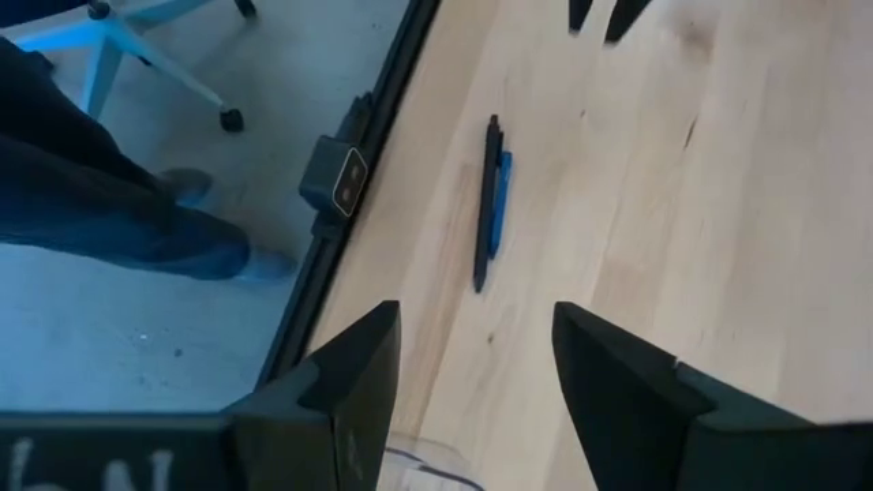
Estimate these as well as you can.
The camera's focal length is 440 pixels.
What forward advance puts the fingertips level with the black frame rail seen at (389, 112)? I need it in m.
0.290
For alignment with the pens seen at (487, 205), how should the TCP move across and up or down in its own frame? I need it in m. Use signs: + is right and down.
(0.030, 0.037)
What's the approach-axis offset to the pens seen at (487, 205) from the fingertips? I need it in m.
0.237
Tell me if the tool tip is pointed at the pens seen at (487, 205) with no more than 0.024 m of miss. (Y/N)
N
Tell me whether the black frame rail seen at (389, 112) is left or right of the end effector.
left
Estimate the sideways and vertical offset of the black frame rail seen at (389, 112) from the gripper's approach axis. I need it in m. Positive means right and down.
(-0.049, -0.029)
